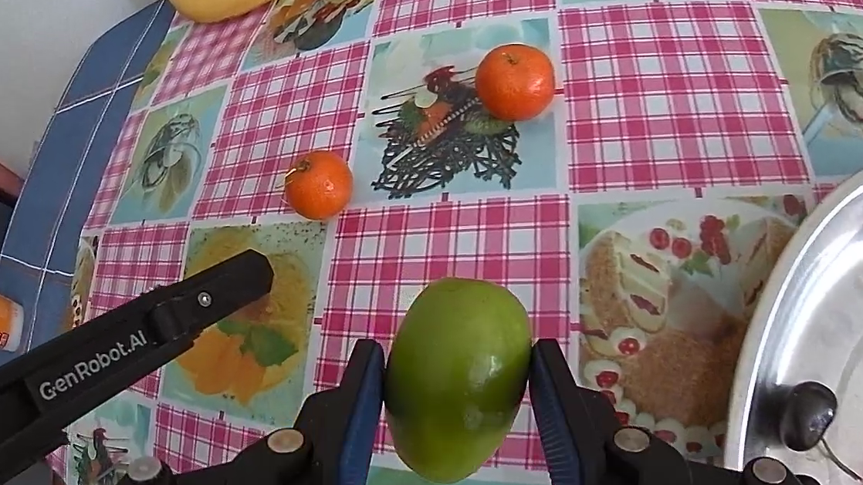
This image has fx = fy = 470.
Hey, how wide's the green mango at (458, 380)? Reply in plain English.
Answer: Somewhere near 33 millimetres.
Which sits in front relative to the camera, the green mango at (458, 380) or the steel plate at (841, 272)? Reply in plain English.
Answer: The green mango, I think.
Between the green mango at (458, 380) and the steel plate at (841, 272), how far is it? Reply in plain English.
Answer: Roughly 182 millimetres.
